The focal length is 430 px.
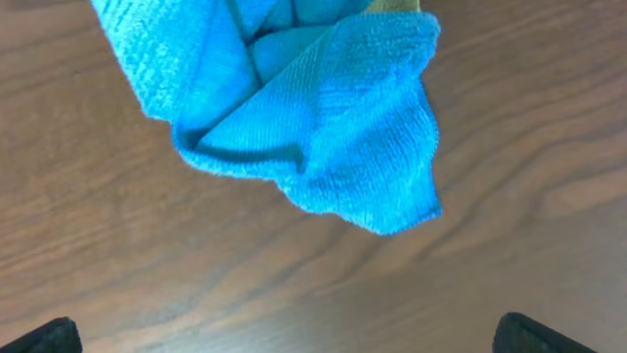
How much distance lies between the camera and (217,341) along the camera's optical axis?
0.262m

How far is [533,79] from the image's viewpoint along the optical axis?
26.9 centimetres

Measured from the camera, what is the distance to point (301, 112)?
0.197 metres

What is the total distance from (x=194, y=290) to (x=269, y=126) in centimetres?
13.0

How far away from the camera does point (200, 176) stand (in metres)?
0.267

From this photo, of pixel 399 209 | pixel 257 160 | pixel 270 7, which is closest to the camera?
pixel 257 160

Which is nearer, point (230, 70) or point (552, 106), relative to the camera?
point (230, 70)

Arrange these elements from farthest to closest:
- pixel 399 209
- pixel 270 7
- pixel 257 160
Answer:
pixel 399 209
pixel 270 7
pixel 257 160

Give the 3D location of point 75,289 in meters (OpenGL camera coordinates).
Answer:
(-0.156, -0.074, -0.263)

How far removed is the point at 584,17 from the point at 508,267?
156 millimetres

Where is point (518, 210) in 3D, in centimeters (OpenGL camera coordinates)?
(12.3, -2.1, -26.5)

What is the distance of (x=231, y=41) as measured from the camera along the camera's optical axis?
8.23 inches

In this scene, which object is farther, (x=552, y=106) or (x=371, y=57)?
(x=552, y=106)

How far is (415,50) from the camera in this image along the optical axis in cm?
21.0

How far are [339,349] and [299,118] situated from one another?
15.0 centimetres

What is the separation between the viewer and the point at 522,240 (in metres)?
0.264

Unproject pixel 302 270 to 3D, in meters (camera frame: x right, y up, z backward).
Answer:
(-0.007, -0.059, -0.264)

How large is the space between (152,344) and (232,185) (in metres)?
0.115

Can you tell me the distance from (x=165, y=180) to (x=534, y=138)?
0.750 ft

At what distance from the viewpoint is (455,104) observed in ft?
0.880

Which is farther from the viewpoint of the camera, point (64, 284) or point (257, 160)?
point (64, 284)

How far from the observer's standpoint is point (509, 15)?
0.887 feet

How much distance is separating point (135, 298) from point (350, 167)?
16.0 centimetres
